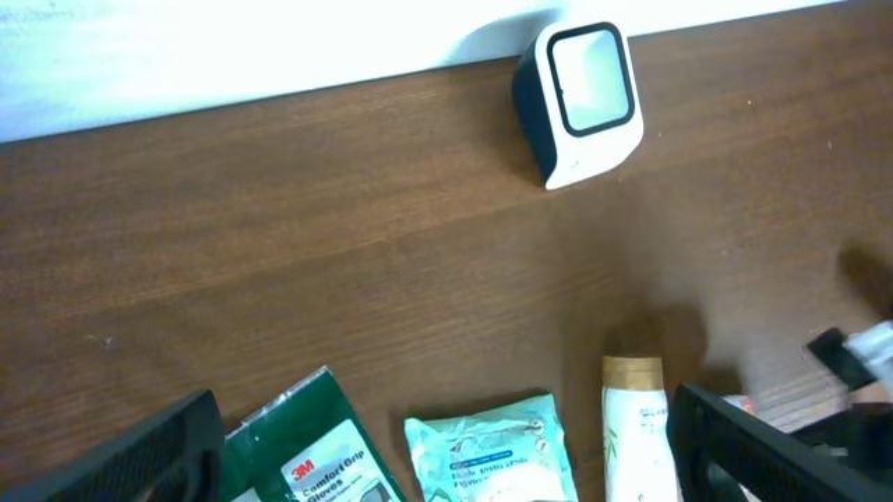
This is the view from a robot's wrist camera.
- the green glove package at 299,458 distance (gripper tips): 29 cm
- offset from gripper axis to the white tube at 639,469: Right 15 cm, down 24 cm
- gripper advance to level with the white tube at 639,469: 17 cm
